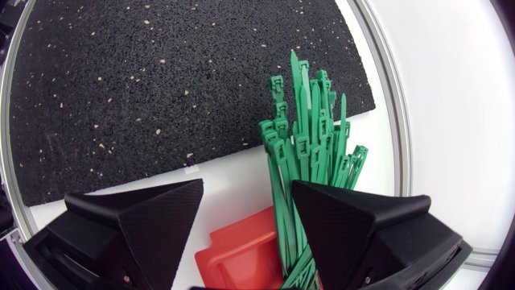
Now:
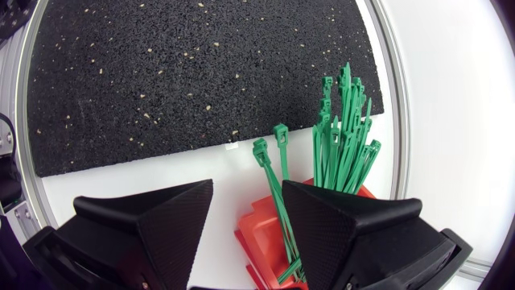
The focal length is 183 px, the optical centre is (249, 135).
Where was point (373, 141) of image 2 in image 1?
[357, 147]
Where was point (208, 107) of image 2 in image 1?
[158, 131]
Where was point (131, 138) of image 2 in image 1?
[91, 169]
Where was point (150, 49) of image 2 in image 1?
[99, 78]
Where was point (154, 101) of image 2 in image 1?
[107, 130]
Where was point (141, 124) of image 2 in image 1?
[98, 154]
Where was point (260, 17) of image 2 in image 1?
[211, 23]
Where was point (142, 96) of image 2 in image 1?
[95, 126]
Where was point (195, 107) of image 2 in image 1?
[145, 132]
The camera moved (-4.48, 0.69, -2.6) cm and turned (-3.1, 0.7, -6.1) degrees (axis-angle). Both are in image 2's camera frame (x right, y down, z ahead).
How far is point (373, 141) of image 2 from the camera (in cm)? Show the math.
Same point in image 1: (357, 147)
Lens distortion: too large to triangulate
Estimated depth ~ 16.6 cm
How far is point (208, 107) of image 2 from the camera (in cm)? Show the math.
Same point in image 1: (158, 131)
Lens distortion: too large to triangulate
Estimated depth ~ 18.2 cm
